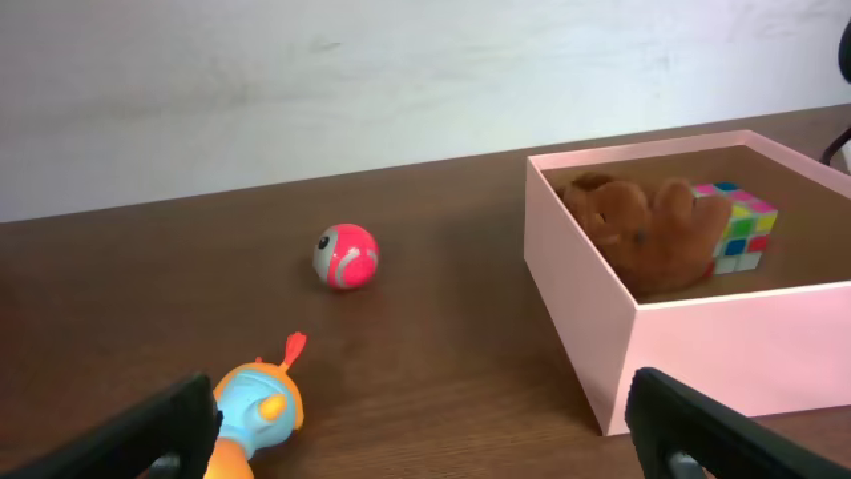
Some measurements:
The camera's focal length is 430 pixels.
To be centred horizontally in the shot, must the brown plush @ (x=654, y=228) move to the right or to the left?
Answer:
left
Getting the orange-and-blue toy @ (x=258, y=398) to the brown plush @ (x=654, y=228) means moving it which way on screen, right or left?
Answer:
right
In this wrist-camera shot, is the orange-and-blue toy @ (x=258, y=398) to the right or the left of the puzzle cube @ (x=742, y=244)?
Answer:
left
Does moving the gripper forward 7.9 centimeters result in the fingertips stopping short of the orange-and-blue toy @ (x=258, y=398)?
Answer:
yes
